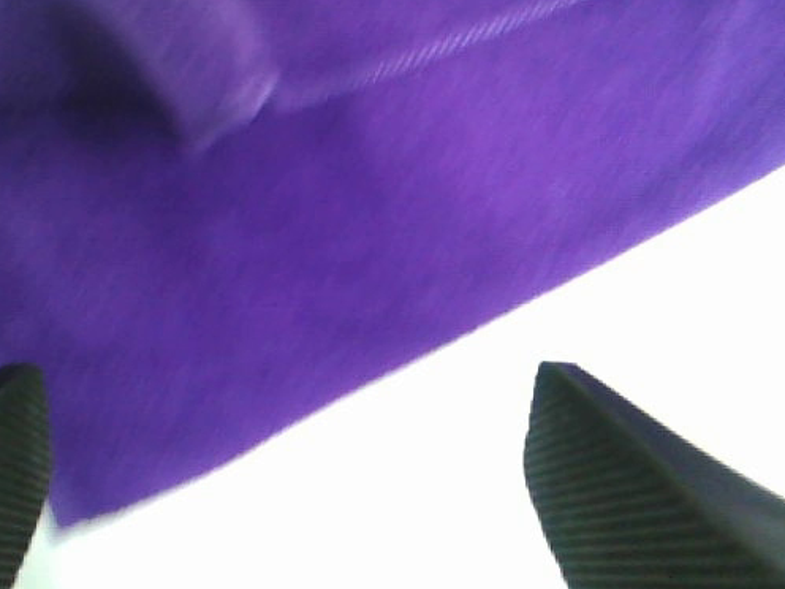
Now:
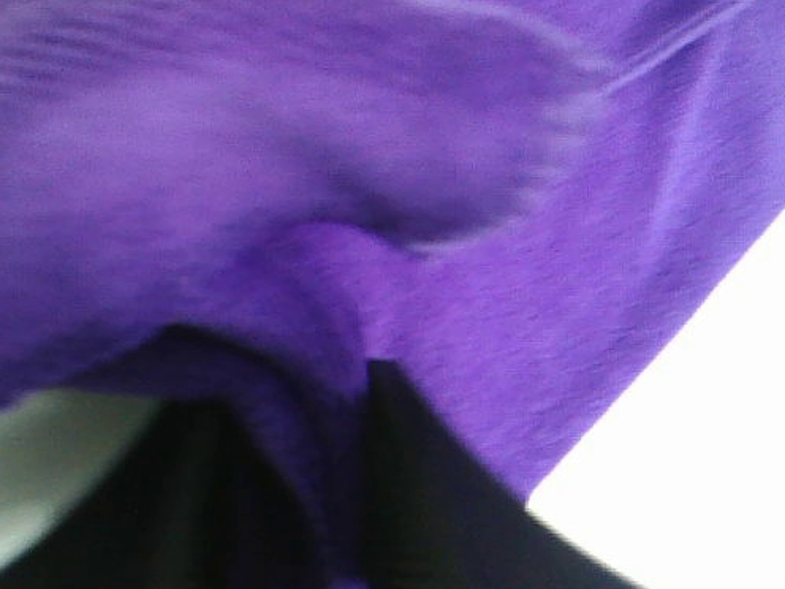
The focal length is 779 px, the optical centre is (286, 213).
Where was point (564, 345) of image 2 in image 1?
[576, 214]
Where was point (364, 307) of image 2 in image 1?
[376, 166]
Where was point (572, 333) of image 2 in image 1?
[585, 204]
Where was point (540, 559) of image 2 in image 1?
on the gripper
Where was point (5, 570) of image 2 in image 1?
on the gripper
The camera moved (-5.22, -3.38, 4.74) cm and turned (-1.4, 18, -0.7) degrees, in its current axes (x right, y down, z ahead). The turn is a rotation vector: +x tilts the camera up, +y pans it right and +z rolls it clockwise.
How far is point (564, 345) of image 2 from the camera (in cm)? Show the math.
Same point in image 1: (576, 214)
Lens distortion: small
Without the rotation = (576, 214) rotated by (1.4, -18, 0.7) degrees = (319, 197)
Parallax in x = 319 - 564 = -245 px
Pixels from centre = 319 - 286 = 33 px
Depth = (focal length × move right - pixels from centre × move ahead) / parallax = (779 × (-5.22) - 33 × 4.74) / (-245) = (-4066.38 - 156.42) / (-245) = -4222.8 / (-245) = 17.2 cm
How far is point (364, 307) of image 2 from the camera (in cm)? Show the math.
Same point in image 1: (376, 166)
Lens distortion: small
Without the rotation = (376, 166) rotated by (1.4, -18, 0.7) degrees = (129, 146)
Parallax in x = 129 - 364 = -235 px
Pixels from centre = 129 - 286 = -157 px
Depth = (focal length × move right - pixels from centre × move ahead) / parallax = (779 × (-5.22) - (-157) × 4.74) / (-235) = (-4066.38 - (-744.18)) / (-235) = -3322.2 / (-235) = 14.1 cm
